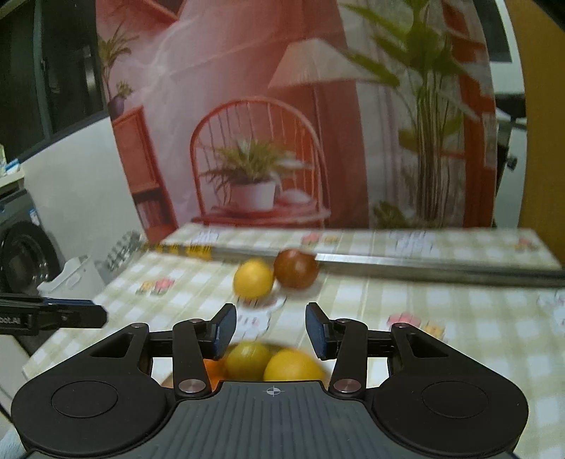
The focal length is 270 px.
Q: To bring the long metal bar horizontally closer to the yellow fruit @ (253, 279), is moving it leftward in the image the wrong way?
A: no
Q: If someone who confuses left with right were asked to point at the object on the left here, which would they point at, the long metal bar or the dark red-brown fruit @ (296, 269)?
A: the long metal bar
